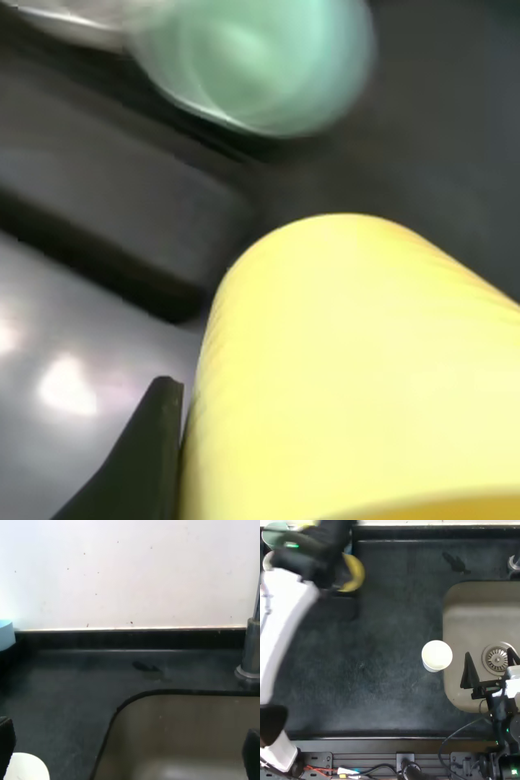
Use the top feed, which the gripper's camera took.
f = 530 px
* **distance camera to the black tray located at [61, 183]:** 277mm.
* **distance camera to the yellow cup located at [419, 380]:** 70mm.
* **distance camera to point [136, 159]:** 287mm.
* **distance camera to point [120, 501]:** 62mm.
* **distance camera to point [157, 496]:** 63mm.
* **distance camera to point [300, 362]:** 79mm.
